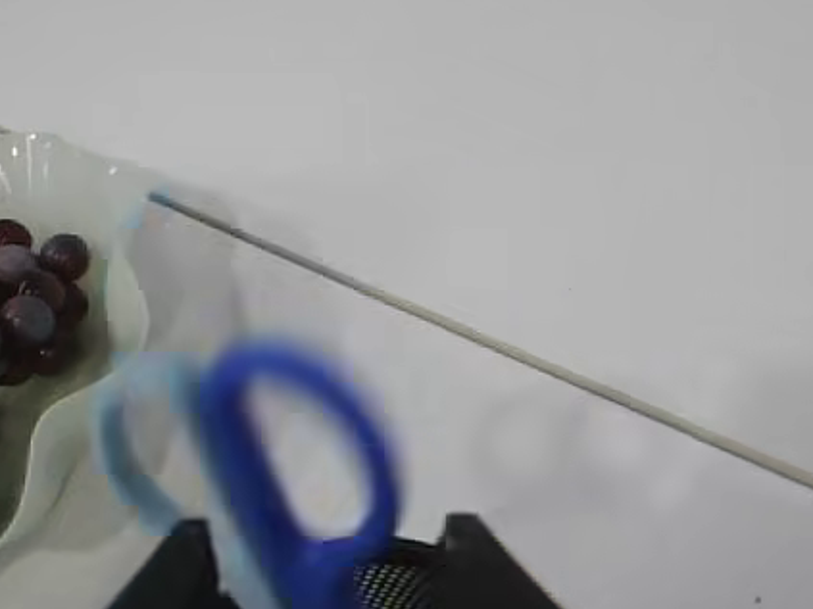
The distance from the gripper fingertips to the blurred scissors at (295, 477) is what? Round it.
Close to 19 cm.
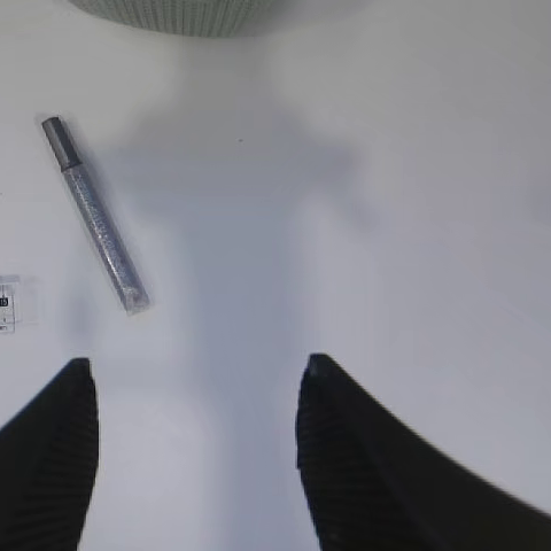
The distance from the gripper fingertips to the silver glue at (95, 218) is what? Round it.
Close to 23 cm.
